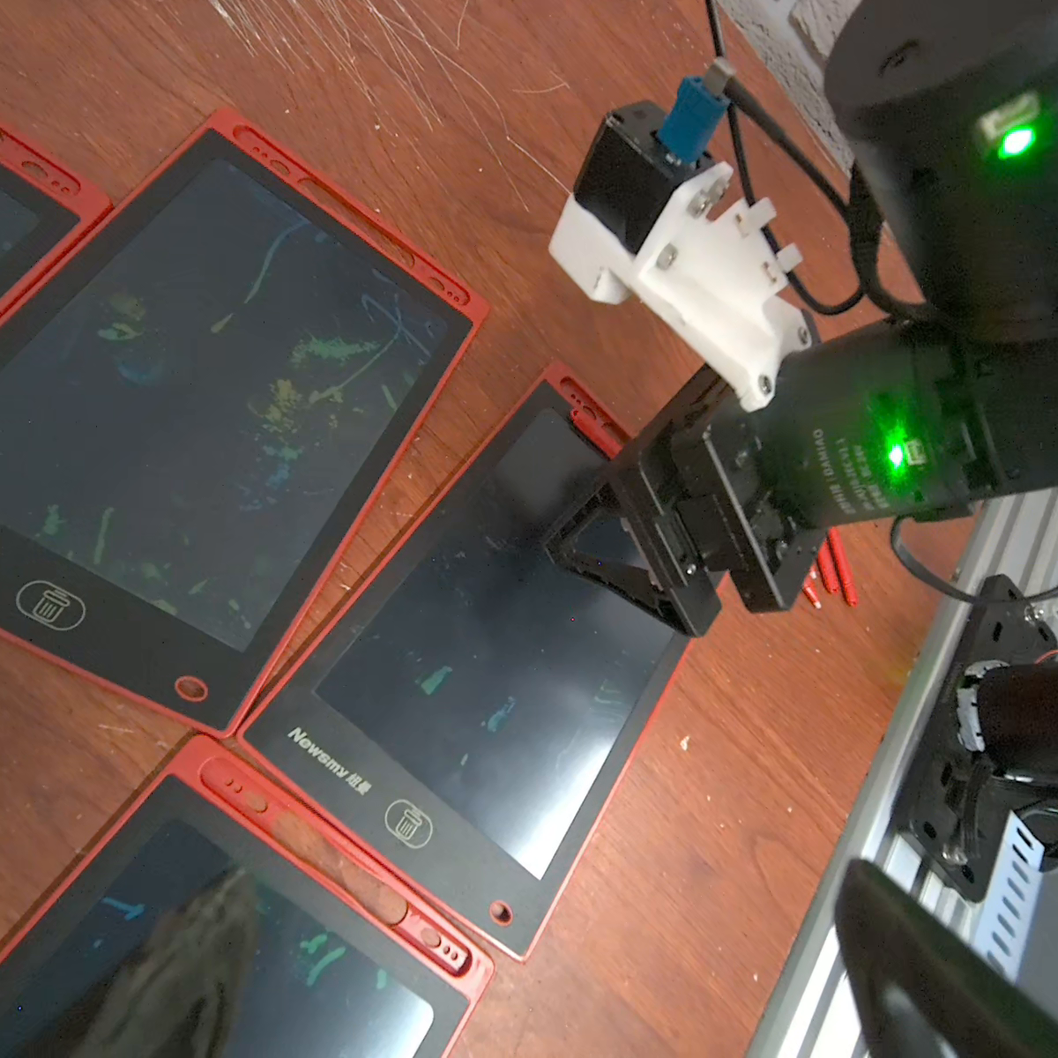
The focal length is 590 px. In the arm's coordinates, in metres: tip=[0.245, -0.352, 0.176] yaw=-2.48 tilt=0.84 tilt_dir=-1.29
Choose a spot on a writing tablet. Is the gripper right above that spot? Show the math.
Writing tablet: pixel (455, 718)
Going straight down, the gripper lands at: (399, 794)
Gap right in the image ≈ 0.022 m
Gap up in the image ≈ 0.028 m
Image right, in the arm's axes = (cos(yaw), sin(yaw)) = (cos(-2.48), sin(-2.48)) = (-0.789, -0.614)
Image up, in the arm's axes = (-sin(yaw), cos(yaw)) = (0.614, -0.789)
Move = gap right × image right + gap up × image up = 0.022 × (-0.789, -0.614) + 0.028 × (0.614, -0.789) = (0.000, -0.036) m
Goal = tip + move = (0.245, -0.352) + (0.000, -0.036) = (0.245, -0.388) m
Length of the move = √(0.000² + (-0.036)²) = 0.036 m
Lined up (within 0.02 m)? 0.036 ≥ 0.02, so no
